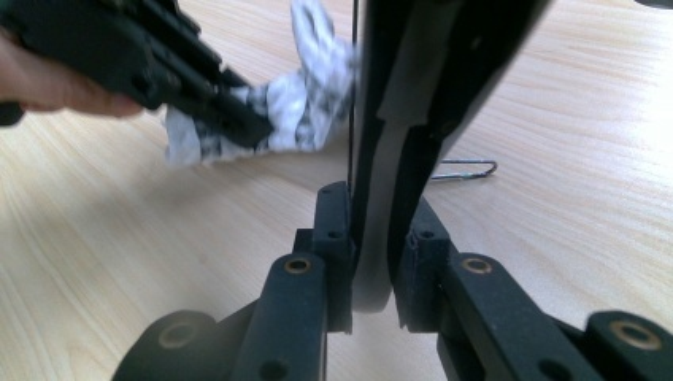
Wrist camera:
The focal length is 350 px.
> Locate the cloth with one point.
(308,103)
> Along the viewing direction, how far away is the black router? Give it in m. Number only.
Not in view
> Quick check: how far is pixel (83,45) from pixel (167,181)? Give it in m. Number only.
0.120
